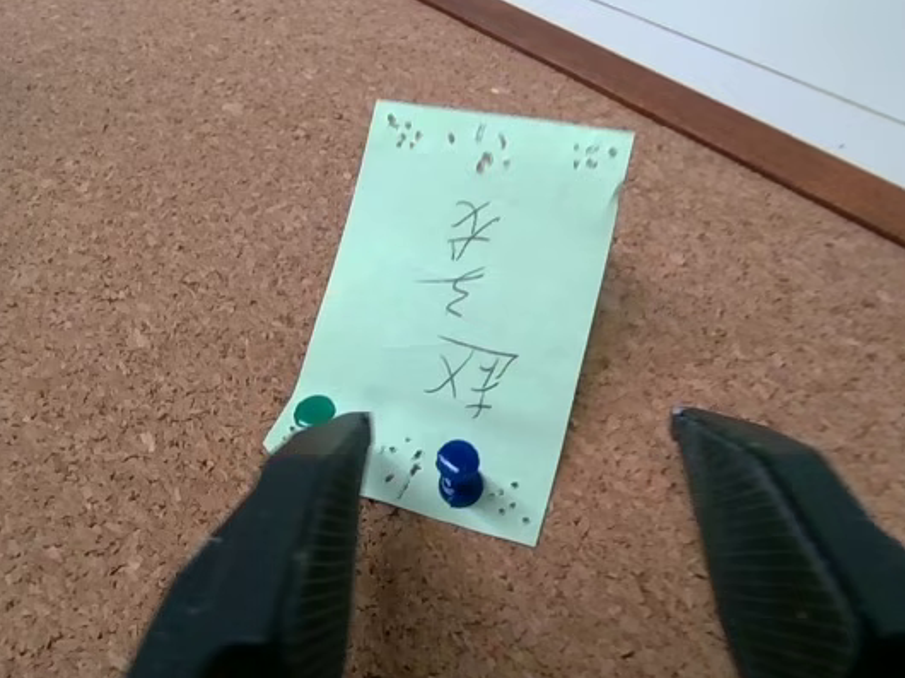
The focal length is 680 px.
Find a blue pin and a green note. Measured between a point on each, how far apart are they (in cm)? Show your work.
Blue pin: at (458, 458), depth ≈ 10.5 cm
Green note: at (455, 320), depth ≈ 12.4 cm
Gap across the image ≈ 2.3 cm
Depth gap = 12.4 − 10.5 = 1.9 cm
Total distance = √(gap across the image² + depth gap²) = √(2.3² + 1.9²) = 3.0 cm
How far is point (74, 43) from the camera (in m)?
0.21
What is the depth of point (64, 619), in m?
0.10
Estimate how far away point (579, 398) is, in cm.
12.6
